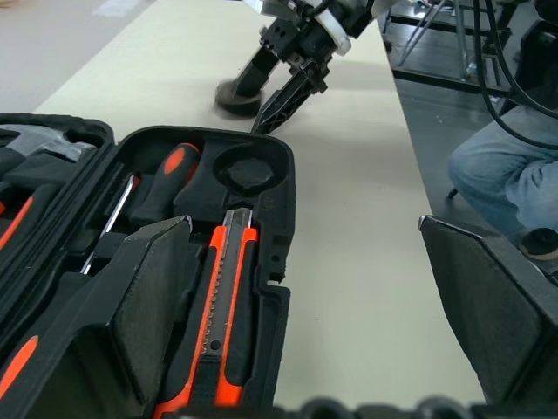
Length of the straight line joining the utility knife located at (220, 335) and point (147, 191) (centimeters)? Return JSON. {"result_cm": 12.5}
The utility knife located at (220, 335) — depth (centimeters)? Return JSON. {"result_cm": 17.6}
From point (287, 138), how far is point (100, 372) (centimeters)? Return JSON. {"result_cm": 28.7}
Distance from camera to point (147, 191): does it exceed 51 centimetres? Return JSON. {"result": false}
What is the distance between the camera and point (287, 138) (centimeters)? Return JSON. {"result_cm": 32.7}
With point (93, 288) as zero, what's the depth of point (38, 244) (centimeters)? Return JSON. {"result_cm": 13.5}
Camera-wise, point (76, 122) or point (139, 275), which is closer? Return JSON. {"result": "point (139, 275)"}
